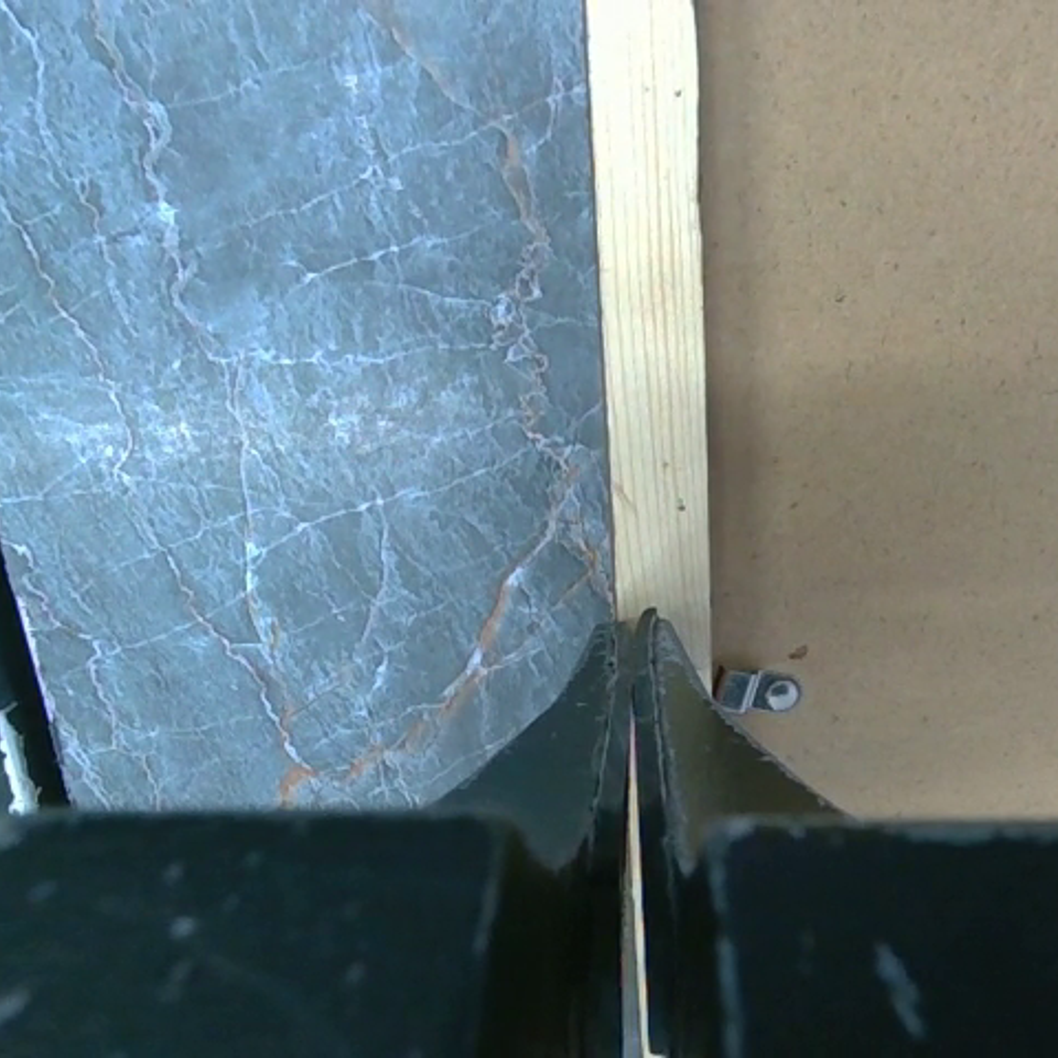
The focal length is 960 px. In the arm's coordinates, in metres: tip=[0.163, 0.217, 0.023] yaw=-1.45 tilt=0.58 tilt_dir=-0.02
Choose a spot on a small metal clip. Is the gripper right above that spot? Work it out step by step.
Small metal clip: pixel (750, 693)
Where the gripper would land: (624, 585)
Gap right in the picture ≈ 0.022 m
Gap up in the picture ≈ -0.017 m
Picture right, in the arm's axes = (cos(yaw), sin(yaw)) = (cos(-1.45), sin(-1.45)) = (0.121, -0.993)
Picture up, in the arm's axes = (-sin(yaw), cos(yaw)) = (0.993, 0.121)
Move = gap right × picture right + gap up × picture up = 0.022 × (0.121, -0.993) + (-0.017) × (0.993, 0.121) = (-0.014, -0.024) m
New position = tip + move = (0.163, 0.217) + (-0.014, -0.024) = (0.149, 0.193) m
Distance to move = √((-0.014)² + (-0.024)²) = 0.028 m
Lined up (within 0.02 m)? 0.028 ≥ 0.02, so no
